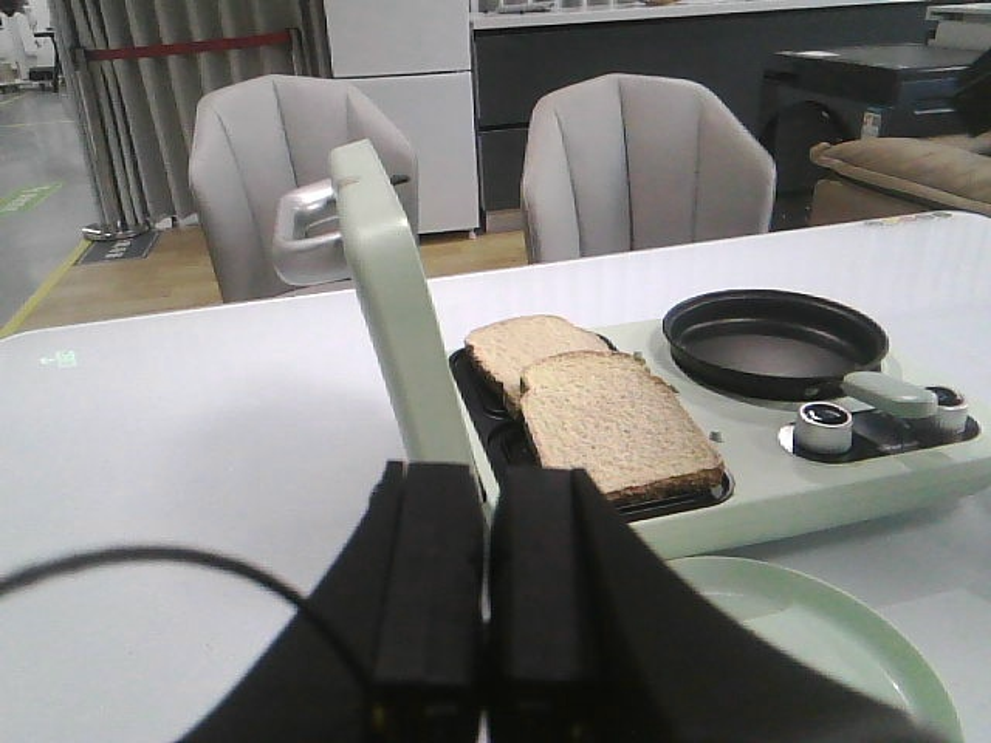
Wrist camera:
How much jaw opening does the bread at 600,417 require in cm? Digits only.
Answer: 10.3
What's the depth to the bread at 600,417 in cm? Digits only.
Answer: 48.8
